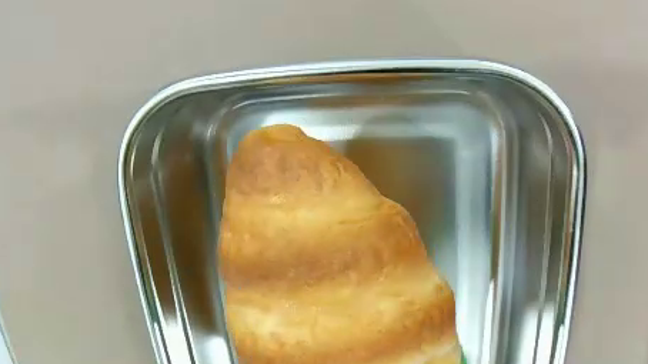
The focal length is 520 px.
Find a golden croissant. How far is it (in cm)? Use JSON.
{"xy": [340, 336], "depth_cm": 10.2}
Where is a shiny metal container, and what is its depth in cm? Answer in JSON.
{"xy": [353, 72], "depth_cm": 12.2}
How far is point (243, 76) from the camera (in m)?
0.12
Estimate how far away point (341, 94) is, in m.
0.17
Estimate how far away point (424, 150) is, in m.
0.18
